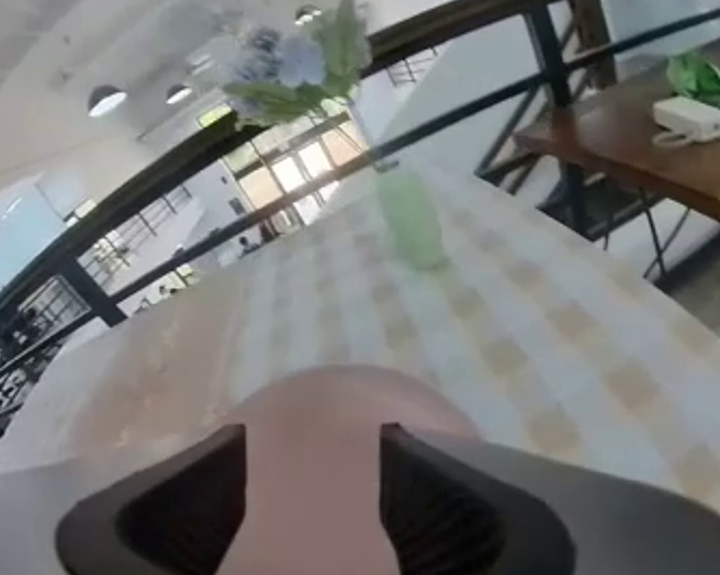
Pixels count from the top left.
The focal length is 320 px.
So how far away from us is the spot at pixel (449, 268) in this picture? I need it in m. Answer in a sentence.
In this image, the depth of the spot at pixel (449, 268) is roughly 0.363 metres.

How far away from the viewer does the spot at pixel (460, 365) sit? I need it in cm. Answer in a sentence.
In camera coordinates, the spot at pixel (460, 365) has a depth of 26.6 centimetres.

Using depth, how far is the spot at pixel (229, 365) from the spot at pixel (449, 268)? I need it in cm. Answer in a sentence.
The distance of the spot at pixel (229, 365) from the spot at pixel (449, 268) is about 29.4 centimetres.

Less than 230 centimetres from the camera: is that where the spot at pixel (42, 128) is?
No.

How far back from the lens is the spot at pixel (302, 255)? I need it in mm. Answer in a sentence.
In this image, the depth of the spot at pixel (302, 255) is roughly 544 millimetres.

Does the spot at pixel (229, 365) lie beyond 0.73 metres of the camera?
No.

